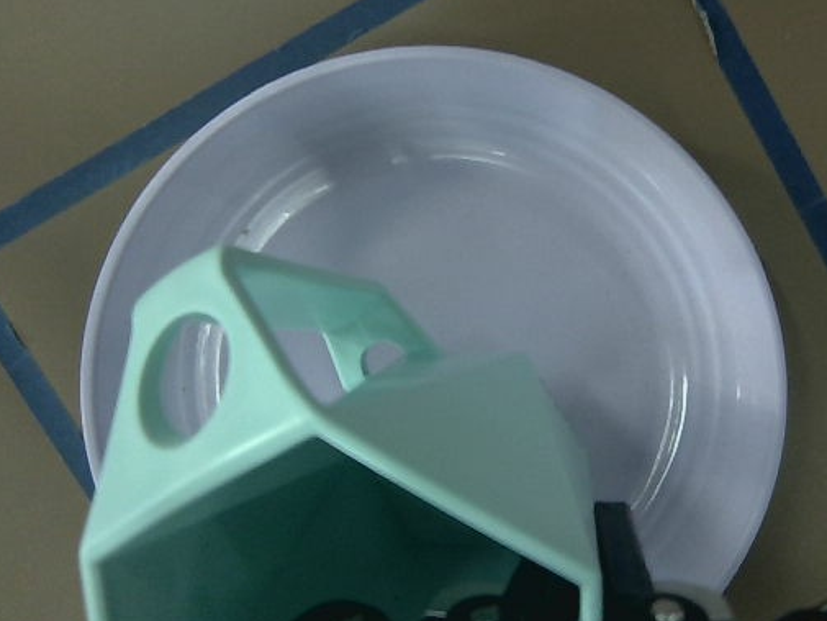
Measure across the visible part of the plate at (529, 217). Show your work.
Real size ≈ 19.2 cm
Edge pixels: (121, 229), (782, 355)
Apparent size = √((782 − 121)² + (355 − 229)²) = 673 px
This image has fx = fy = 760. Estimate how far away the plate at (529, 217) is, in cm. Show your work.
Distance = focal length × real size / apparent size = 760 × 19.2 / 673 = 21.7 cm
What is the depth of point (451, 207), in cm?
22.8
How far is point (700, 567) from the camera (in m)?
0.228
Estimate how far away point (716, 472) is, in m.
0.228
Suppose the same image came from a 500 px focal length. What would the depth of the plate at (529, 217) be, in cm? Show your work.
Distance = focal length × real size / apparent size = 500 × 19.2 / 673 = 14.3 cm
